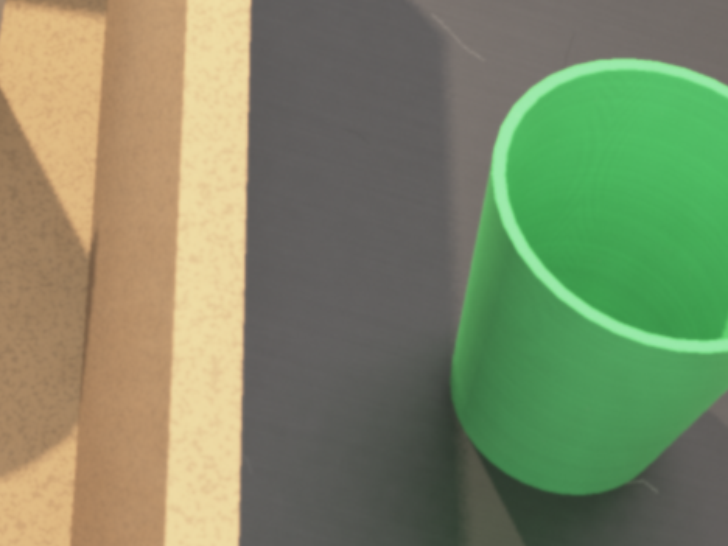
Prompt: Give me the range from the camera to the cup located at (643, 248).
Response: Approx. 635 millimetres

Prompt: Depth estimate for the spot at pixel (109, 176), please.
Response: Approx. 599 millimetres

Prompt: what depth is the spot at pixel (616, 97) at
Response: Approx. 600 millimetres

